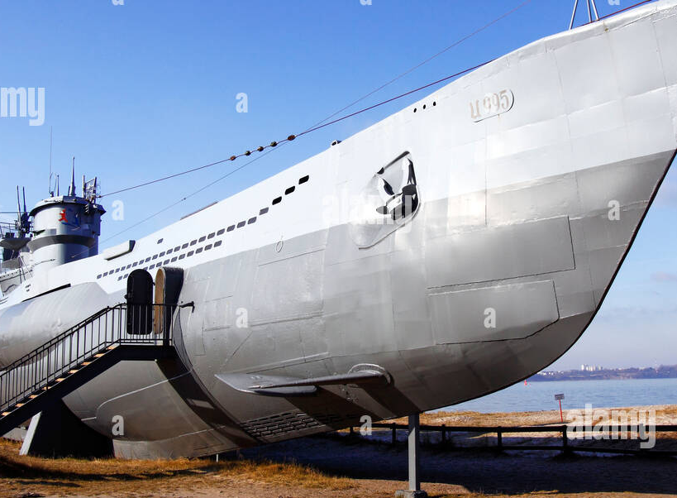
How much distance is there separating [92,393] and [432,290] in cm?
1304

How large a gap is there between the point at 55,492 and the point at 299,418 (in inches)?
201

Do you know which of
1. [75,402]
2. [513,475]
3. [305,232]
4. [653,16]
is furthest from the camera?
[75,402]

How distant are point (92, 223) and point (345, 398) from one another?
68.8ft

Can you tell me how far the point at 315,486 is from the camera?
53.3ft

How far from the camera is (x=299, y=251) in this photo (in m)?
14.2

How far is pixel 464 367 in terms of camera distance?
11.6 m

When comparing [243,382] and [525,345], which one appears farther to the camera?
[243,382]

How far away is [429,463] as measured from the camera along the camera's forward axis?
20.0m

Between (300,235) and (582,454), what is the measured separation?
11.0 meters

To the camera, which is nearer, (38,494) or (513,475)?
(38,494)

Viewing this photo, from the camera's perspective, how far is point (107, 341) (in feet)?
63.2

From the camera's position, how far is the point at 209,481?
17002mm

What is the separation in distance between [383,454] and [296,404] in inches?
391

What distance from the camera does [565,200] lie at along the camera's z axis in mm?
10531

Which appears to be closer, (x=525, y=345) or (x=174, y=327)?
(x=525, y=345)

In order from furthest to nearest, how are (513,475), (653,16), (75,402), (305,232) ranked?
(75,402) > (513,475) > (305,232) > (653,16)

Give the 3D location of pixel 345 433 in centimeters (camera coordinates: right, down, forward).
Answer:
(32, 772, 3000)

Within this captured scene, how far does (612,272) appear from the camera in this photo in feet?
33.2

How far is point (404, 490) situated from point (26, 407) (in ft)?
30.5

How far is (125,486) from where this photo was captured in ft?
51.8

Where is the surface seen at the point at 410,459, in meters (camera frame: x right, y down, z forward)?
(1.44, 4.20, 14.27)

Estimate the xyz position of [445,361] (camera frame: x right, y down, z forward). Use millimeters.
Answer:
(1766, 1854, 11725)
